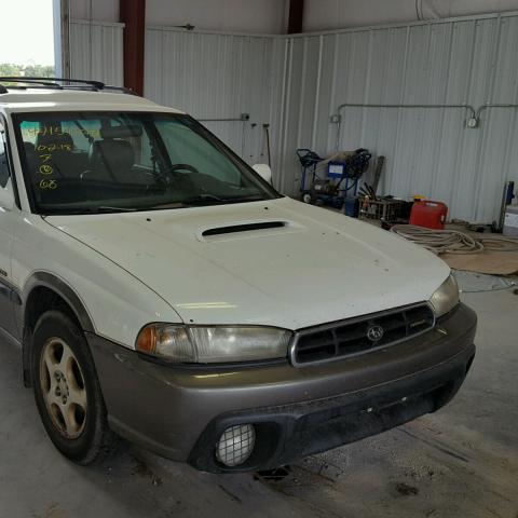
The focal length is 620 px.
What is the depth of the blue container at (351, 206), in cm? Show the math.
Opposite edges: (351, 196), (351, 217)
Real size: about 33.0 cm
Apparent size = 217 - 196 = 21 px
Depth = focal length * real size / apparent size = 620 * 33.0 / 21 = 974.3 cm
